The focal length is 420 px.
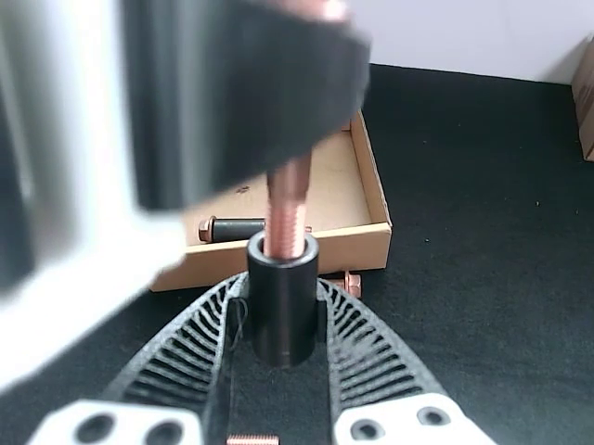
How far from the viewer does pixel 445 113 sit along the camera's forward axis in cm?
37.7

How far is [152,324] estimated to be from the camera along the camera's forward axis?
0.857ft

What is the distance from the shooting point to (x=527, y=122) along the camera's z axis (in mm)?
363

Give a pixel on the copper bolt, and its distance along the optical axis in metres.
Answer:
[288, 200], 0.099 metres

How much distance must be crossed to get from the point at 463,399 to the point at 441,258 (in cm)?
9.0

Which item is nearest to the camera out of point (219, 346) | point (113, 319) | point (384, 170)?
point (219, 346)

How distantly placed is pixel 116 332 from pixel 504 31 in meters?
0.398

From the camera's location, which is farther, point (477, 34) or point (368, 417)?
point (477, 34)

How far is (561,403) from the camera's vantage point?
21.8cm

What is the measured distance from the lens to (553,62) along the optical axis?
15.16 inches

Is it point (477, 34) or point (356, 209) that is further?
point (477, 34)

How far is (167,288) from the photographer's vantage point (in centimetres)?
27.1

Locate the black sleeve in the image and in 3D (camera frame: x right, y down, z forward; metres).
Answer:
[282,315], at (-0.003, 0.027, 0.113)

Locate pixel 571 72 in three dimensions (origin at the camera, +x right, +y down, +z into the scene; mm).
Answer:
(256, -132, 386)

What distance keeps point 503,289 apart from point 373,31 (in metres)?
0.271

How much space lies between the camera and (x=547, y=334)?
243 mm

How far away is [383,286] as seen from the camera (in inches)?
10.65

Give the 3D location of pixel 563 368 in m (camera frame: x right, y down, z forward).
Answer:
(0.148, 0.083, 0.230)

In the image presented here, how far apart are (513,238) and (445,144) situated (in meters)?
0.102
